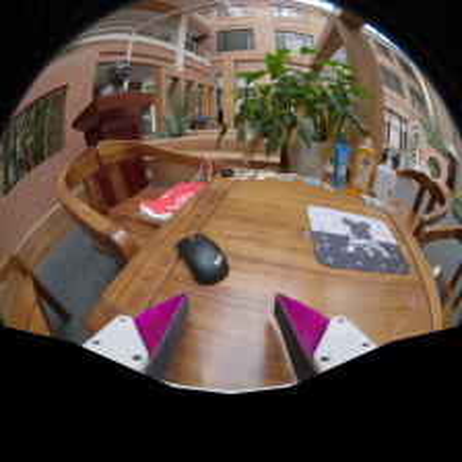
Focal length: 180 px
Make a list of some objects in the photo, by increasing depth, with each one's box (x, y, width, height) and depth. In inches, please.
1. black computer mouse: [177, 233, 52, 52], 9.7 in
2. mouse pad: [307, 206, 101, 68], 12.4 in
3. wooden chair: [58, 140, 146, 126], 14.4 in
4. yellow bottle: [349, 136, 28, 58], 17.3 in
5. blue tube: [332, 142, 19, 48], 18.6 in
6. red and white bag: [140, 161, 72, 64], 23.8 in
7. wooden podium: [72, 91, 83, 115], 39.0 in

